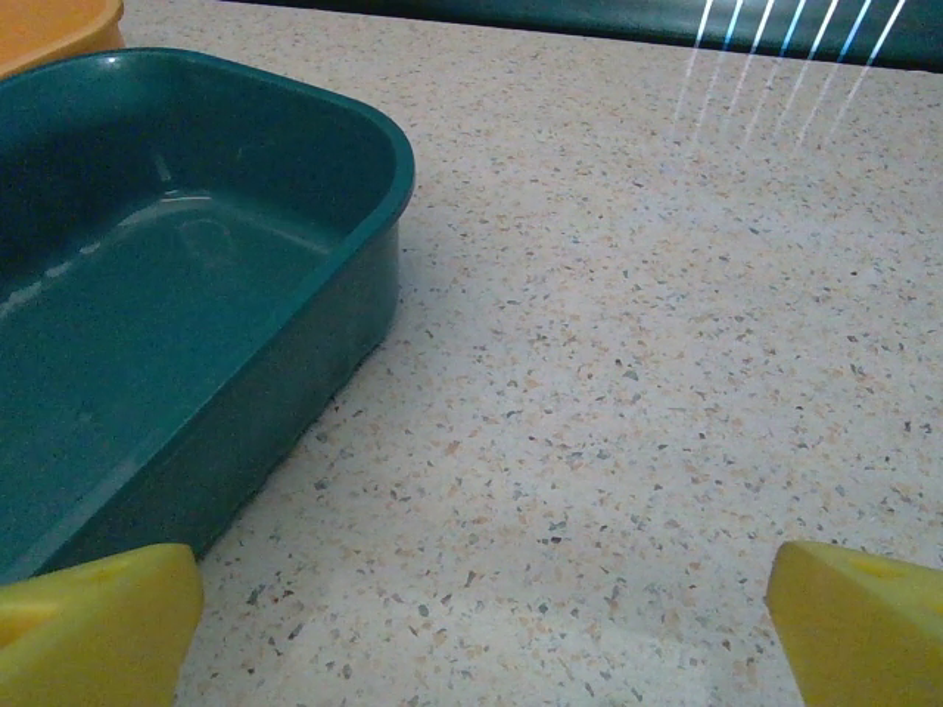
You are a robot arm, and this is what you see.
1. depth from camera for the dark teal plastic tray at [201, 206]
Answer in inches. Answer in JSON.
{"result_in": 10.0}
2. Compute the lateral displacement of the dark teal plastic tray at [201, 206] from the center of the fingertips. Answer in inches. Answer in JSON. Count right as positive.
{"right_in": -4.9}
